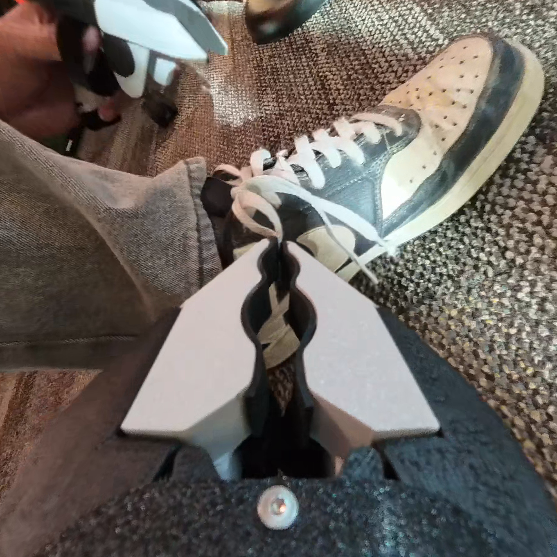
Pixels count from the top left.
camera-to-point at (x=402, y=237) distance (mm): 221
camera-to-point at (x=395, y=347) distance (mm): 82
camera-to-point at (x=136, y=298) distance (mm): 190
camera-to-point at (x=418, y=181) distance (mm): 194
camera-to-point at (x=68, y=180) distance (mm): 152
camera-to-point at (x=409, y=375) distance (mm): 75
